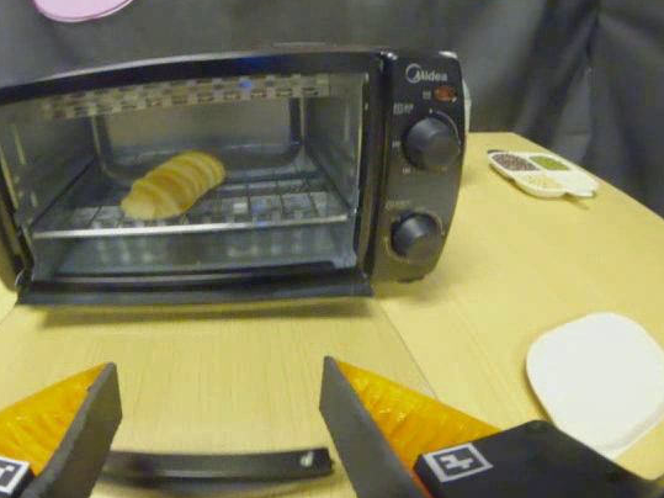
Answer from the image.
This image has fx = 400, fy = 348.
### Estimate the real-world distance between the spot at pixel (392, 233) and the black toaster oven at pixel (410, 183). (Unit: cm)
about 4.3 cm

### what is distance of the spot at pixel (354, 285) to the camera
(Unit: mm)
about 288 mm

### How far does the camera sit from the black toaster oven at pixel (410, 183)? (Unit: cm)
about 25.5 cm

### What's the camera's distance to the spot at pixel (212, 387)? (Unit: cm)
about 23.2 cm

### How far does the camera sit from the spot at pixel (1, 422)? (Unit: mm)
about 75 mm

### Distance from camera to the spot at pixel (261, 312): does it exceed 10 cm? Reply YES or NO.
YES

